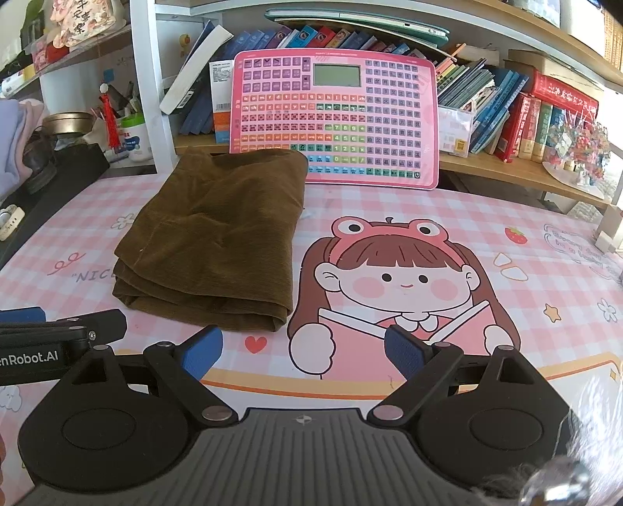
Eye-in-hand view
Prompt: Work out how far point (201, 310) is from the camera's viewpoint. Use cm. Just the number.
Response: 23.0

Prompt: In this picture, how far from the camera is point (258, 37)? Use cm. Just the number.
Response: 38.6

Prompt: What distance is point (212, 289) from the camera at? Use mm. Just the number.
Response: 211

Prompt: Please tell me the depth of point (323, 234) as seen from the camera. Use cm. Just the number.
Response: 32.0

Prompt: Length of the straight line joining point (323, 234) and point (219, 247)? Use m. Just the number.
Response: 0.124

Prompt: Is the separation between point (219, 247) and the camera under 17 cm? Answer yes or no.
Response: no

